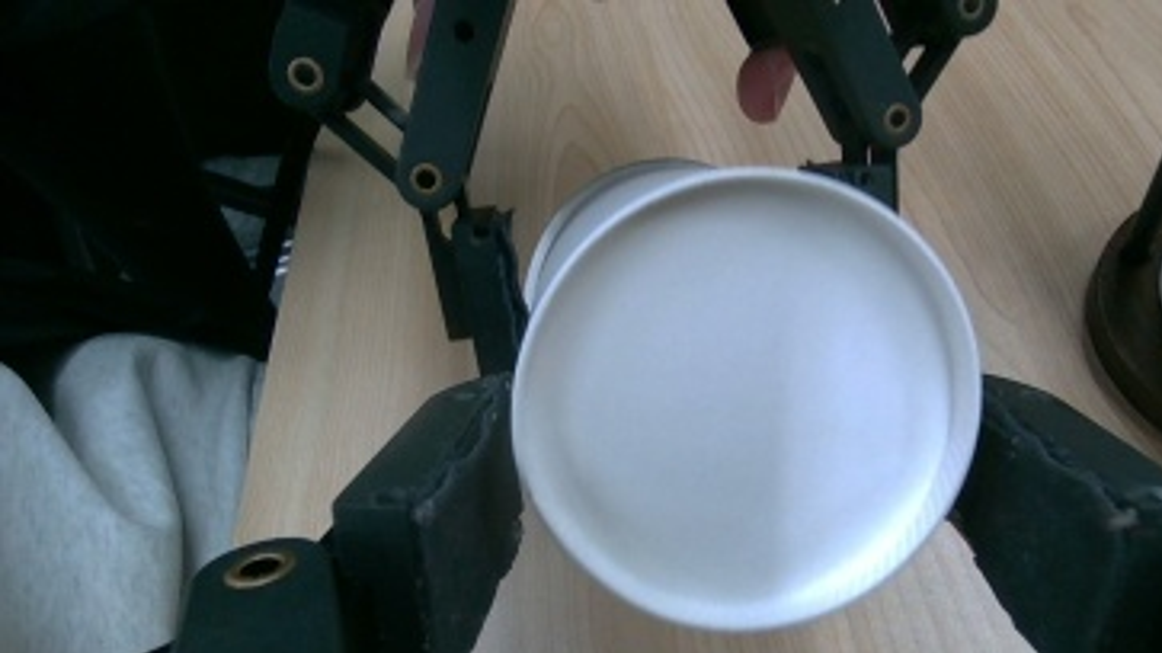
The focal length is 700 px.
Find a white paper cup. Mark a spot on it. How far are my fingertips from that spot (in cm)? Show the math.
Where the fingertips would meet: at (732, 424), depth ≈ 11.2 cm
White paper cup: at (747, 382), depth ≈ 8.2 cm
Forward = object depth − fingertip depth = 8.2 − 11.2 = -3.0 cm
Right of the fingertips ≈ -0.1 cm
Down from the fingertips ≈ -0.7 cm
Distance = √(forward² + right² + down²) = √((-3.0)² + (-0.1)² + (-0.7)²) = 3.1 cm
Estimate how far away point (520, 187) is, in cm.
29.1
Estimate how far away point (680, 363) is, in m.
0.08
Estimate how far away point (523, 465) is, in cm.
8.0
